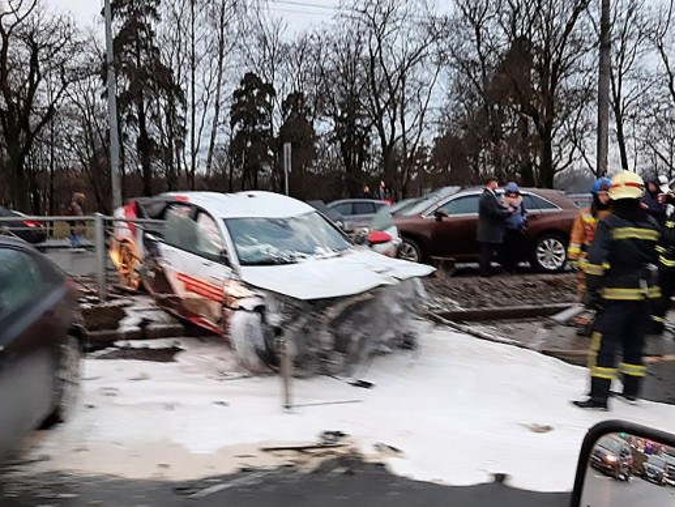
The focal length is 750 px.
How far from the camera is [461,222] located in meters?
13.4

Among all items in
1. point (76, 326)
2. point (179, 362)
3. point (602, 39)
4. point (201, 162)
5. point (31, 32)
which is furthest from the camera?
point (201, 162)

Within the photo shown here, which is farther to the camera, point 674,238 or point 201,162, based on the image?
point 201,162

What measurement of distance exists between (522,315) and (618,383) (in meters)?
3.30

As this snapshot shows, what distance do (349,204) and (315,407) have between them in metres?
16.3

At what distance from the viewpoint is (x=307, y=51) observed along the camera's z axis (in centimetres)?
4277

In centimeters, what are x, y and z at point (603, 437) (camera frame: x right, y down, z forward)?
(77, 53, 219)

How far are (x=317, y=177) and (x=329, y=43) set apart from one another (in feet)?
28.4

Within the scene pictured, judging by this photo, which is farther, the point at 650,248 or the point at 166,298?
the point at 166,298

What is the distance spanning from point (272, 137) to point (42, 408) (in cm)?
4082

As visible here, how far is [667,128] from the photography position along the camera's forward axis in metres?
45.4

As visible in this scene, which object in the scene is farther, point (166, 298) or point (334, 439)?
point (166, 298)

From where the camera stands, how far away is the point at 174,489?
4.25m

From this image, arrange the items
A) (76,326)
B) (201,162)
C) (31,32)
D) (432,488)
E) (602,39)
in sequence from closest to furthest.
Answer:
(432,488) → (76,326) → (602,39) → (31,32) → (201,162)

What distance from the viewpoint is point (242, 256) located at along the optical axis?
23.0 ft

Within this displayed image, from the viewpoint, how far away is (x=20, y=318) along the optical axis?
14.2 ft

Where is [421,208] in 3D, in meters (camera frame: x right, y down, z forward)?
(1.50, -0.81, 13.51)

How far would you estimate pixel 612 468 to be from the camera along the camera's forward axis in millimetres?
2130

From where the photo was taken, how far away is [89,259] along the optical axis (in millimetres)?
10072

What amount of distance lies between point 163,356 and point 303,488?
11.3ft

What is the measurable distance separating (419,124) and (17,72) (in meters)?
22.2

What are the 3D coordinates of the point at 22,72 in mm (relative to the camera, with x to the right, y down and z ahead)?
(-12878, -7400, 30772)

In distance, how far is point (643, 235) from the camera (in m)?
5.69
